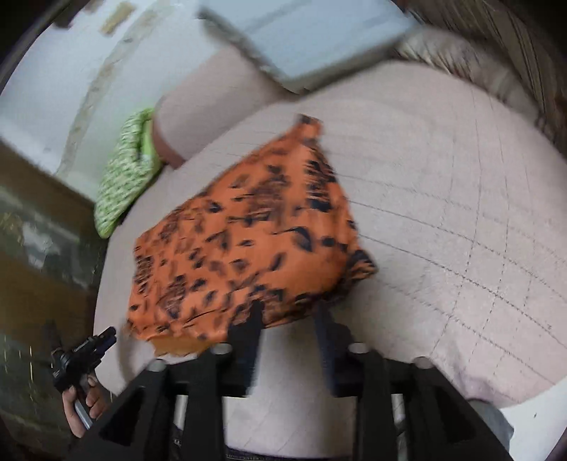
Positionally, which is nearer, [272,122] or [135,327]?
[135,327]

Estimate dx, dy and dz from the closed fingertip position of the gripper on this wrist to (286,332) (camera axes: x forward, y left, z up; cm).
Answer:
(7.8, -0.1, -4.5)

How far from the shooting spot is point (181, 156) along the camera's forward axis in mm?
618

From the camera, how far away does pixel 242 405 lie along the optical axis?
19.5 cm

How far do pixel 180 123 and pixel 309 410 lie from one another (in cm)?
73.9

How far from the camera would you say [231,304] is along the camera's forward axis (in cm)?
20.6

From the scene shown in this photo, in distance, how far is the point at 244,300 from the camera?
201 mm

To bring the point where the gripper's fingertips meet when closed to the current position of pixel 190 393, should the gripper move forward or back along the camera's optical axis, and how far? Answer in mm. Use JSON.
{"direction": "back", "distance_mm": 77}

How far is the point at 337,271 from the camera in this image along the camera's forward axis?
18.0 cm

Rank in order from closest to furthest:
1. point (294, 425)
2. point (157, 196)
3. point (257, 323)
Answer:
point (257, 323)
point (294, 425)
point (157, 196)

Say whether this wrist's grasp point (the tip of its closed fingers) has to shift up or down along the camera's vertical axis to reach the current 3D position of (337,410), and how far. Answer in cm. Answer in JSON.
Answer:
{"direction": "down", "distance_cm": 10.3}

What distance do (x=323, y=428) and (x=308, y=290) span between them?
0.13 meters

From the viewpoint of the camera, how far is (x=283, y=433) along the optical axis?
0.16 m

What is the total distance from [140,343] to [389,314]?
17.32 inches

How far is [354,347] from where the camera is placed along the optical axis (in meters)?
0.08

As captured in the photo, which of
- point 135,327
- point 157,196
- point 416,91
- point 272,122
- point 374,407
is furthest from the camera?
point 157,196

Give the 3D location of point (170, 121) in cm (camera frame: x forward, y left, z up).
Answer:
(53.5, 36.2, 40.9)

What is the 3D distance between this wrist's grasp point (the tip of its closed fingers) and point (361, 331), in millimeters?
82

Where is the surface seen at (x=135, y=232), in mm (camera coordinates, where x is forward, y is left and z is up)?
(609, 503, 60)

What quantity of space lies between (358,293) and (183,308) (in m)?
0.20

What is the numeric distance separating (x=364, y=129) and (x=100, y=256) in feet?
4.87

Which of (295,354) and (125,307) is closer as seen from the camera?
(295,354)

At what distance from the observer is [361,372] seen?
66 millimetres

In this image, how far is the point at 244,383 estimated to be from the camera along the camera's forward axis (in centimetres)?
6.5

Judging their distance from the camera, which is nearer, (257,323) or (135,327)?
(257,323)

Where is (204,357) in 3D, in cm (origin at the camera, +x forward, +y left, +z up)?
(7.0, 3.0, -3.9)

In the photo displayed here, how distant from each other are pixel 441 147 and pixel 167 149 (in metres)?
0.74
